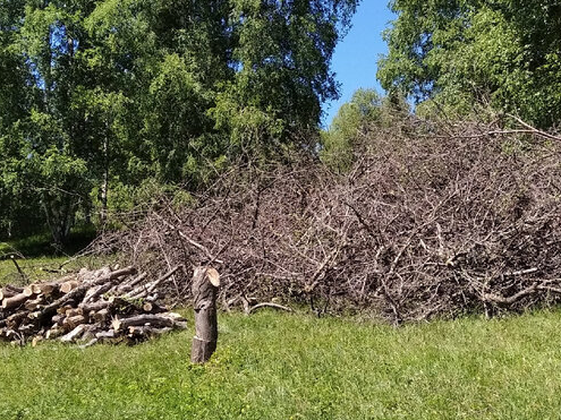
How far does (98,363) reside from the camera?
35.1ft

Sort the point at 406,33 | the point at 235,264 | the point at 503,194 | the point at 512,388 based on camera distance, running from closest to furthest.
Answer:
1. the point at 512,388
2. the point at 503,194
3. the point at 235,264
4. the point at 406,33

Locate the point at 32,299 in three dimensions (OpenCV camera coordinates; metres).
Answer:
(-4.59, 1.70, 14.03)

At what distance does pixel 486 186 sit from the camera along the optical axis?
11701mm

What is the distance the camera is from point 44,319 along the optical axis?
13887mm

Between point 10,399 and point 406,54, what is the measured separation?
62.8ft

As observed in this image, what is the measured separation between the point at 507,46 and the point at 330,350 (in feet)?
40.5

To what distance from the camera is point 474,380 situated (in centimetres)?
715

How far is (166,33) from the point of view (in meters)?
26.7

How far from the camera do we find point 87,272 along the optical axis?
14.9m

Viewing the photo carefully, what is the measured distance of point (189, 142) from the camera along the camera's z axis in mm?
25813

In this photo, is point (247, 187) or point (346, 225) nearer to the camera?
point (346, 225)

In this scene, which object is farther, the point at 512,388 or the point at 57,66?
the point at 57,66

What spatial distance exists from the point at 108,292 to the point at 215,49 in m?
15.0

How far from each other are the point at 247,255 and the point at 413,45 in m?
13.7

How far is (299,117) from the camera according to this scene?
2643cm

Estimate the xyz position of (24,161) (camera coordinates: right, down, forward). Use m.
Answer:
(-9.14, -1.69, 27.41)

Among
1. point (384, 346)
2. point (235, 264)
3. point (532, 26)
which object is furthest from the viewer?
point (532, 26)

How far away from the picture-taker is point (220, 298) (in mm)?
14646

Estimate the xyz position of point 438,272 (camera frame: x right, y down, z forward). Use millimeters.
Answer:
(2469, 979, 11140)

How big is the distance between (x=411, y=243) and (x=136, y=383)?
4.82m

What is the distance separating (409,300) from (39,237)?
1088 inches

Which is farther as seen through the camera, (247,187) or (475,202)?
(247,187)
